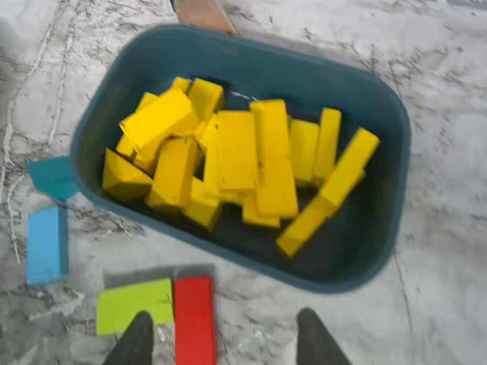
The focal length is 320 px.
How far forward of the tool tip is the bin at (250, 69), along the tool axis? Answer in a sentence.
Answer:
Along the gripper's pointing direction, the bin at (250, 69) lies ahead of the fingertips by 9.1 in.
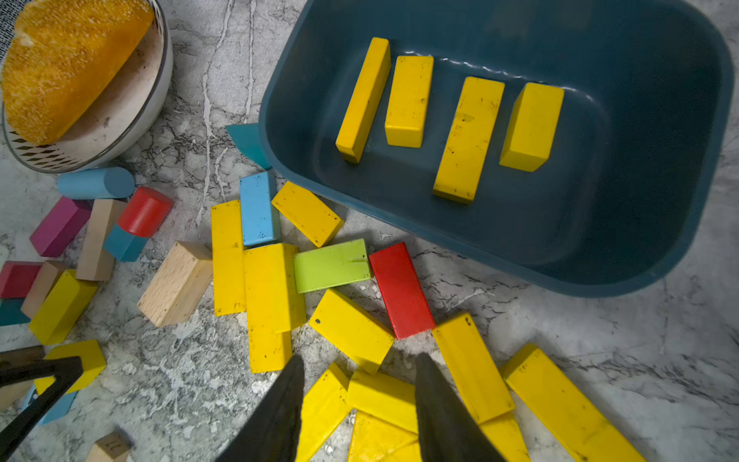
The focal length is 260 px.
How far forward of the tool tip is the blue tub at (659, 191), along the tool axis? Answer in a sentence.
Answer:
Along the gripper's pointing direction, the blue tub at (659, 191) lies ahead of the fingertips by 2.7 in.
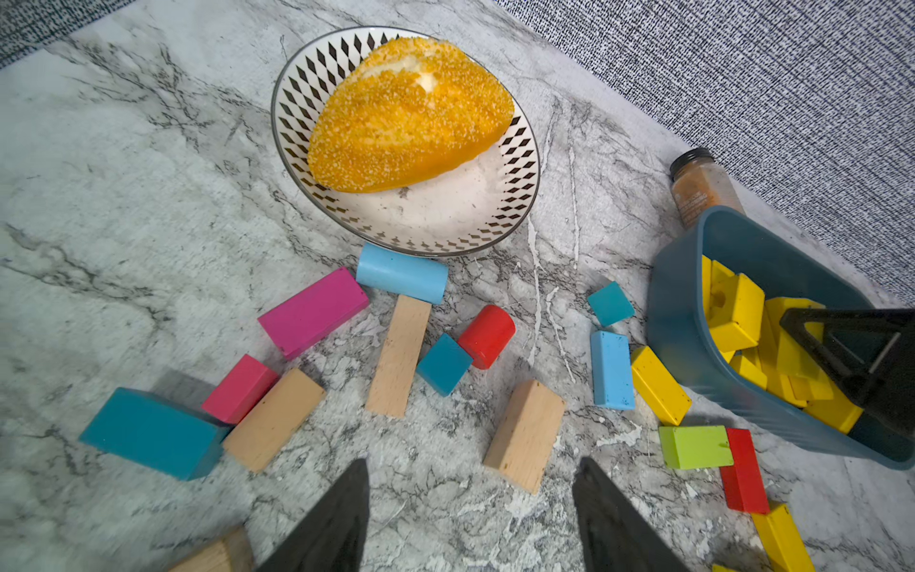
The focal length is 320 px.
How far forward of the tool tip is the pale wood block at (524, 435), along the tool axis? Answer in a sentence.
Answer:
Along the gripper's pointing direction, the pale wood block at (524, 435) lies ahead of the fingertips by 3.1 in.
